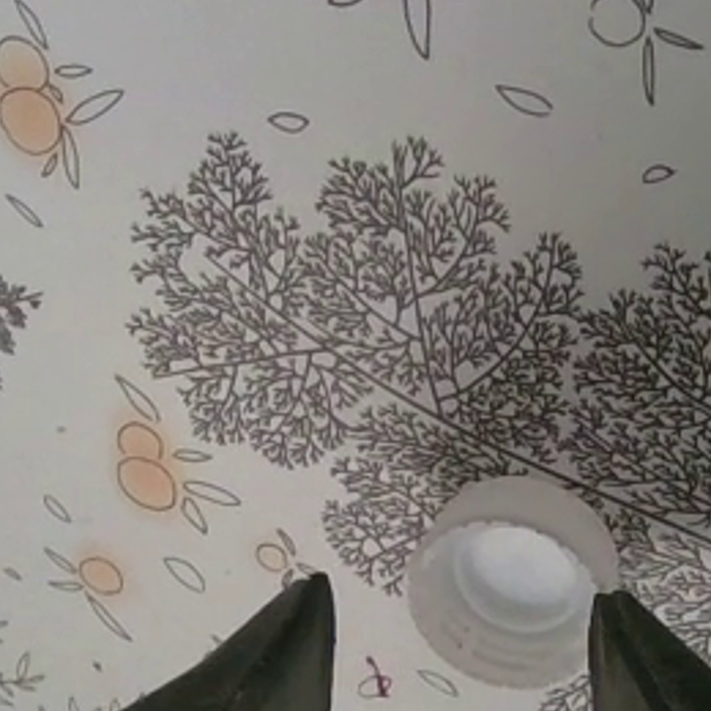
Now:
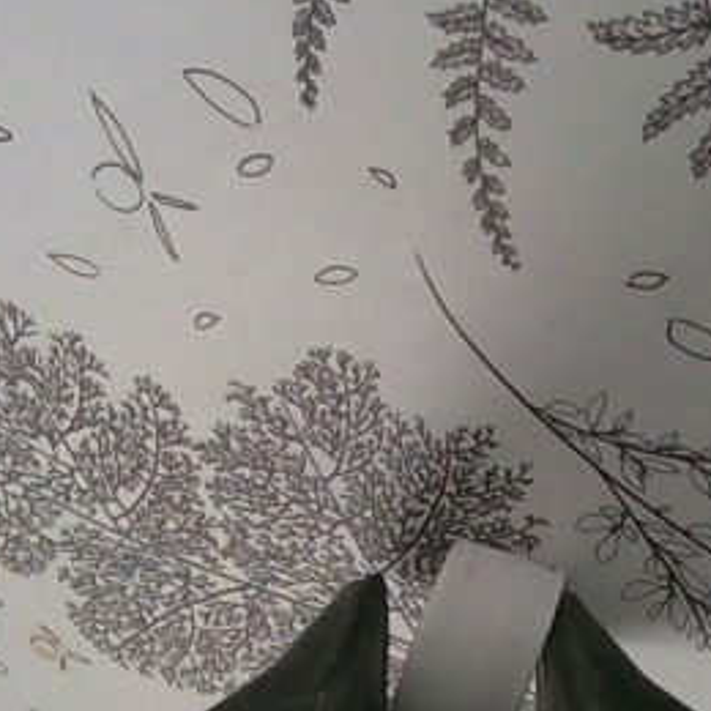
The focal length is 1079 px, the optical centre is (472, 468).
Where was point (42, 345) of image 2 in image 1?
[440, 190]
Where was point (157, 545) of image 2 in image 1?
[480, 433]
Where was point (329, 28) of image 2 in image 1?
out of view
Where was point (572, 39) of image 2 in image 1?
out of view
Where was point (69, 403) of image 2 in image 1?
[444, 259]
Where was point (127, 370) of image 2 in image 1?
[534, 225]
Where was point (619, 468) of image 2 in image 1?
out of view
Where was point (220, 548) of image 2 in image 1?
[559, 438]
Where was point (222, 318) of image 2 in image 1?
[678, 173]
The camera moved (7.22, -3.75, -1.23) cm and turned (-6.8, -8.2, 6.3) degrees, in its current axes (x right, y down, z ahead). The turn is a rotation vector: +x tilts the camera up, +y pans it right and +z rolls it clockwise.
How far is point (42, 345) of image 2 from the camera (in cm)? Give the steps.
Match in image 1: (440, 190)
Lens distortion: small
Without the rotation = (440, 190) rotated by (6.8, 8.2, -6.3) degrees = (558, 44)
Parallax in x = 558 − 42 = 516 px
Pixels from centre = 558 − 472 = 86 px
Depth = (focal length × move right − pixels from centre × move ahead) ÷ parallax = (1079 × 7.22 − 86 × (-1.23)) ÷ 516 = (7790.38 − (-105.78)) ÷ 516 = 7896.16 ÷ 516 = 15.3 cm
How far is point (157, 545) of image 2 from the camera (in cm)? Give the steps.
Match in image 1: (480, 433)
Lens distortion: small
Without the rotation = (480, 433) rotated by (6.8, 8.2, -6.3) degrees = (625, 293)
Parallax in x = 625 − 157 = 468 px
Pixels from centre = 625 − 472 = 153 px
Depth = (focal length × move right − pixels from centre × move ahead) ÷ parallax = (1079 × 7.22 − 153 × (-1.23)) ÷ 468 = (7790.38 − (-188.19)) ÷ 468 = 7978.57 ÷ 468 = 17.0 cm
